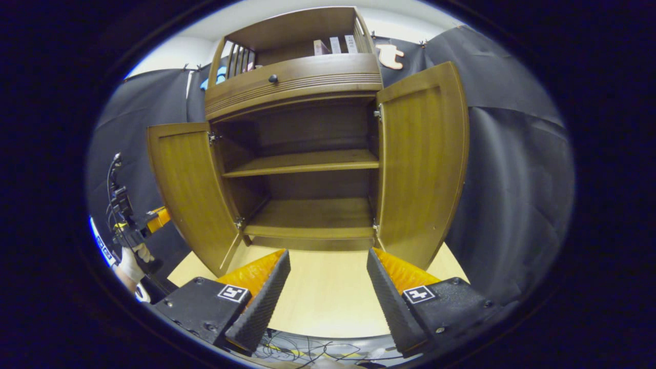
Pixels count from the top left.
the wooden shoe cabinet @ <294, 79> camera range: 34.9 cm
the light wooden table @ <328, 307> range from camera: 37.2 cm
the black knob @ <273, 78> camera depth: 33.1 cm
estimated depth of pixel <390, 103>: 29.6 cm
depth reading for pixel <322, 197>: 84.9 cm
